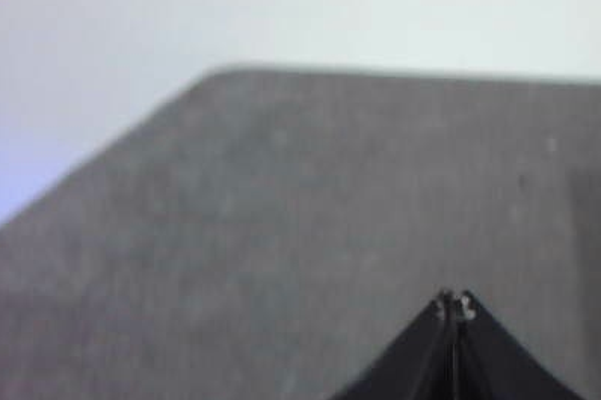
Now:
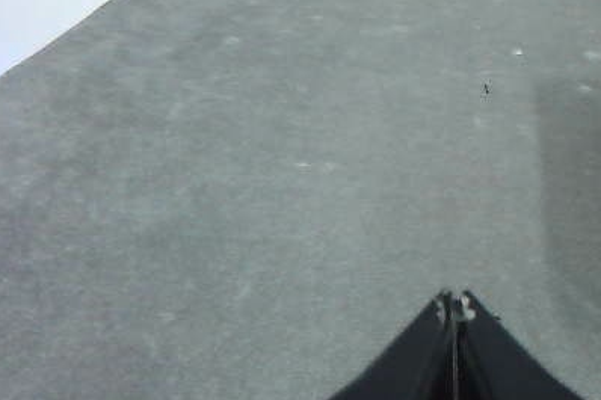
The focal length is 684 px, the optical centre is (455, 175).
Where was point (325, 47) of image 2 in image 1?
[367, 143]
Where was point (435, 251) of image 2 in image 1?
hidden
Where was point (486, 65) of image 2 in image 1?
[522, 159]
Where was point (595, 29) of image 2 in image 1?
out of view
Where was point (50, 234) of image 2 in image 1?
[108, 327]
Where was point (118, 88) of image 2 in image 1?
[174, 185]
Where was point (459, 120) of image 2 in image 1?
[496, 213]
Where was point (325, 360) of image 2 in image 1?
out of view
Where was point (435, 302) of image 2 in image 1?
on the gripper
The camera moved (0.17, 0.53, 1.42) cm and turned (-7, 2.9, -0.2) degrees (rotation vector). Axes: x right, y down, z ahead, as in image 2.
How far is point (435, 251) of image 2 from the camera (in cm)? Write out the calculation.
Match in image 1: hidden, so can't triangulate
Estimated depth ≈ 33.7 cm
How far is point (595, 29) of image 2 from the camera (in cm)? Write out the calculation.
Match in image 1: out of view, so can't triangulate
Estimated depth ≈ 62.6 cm
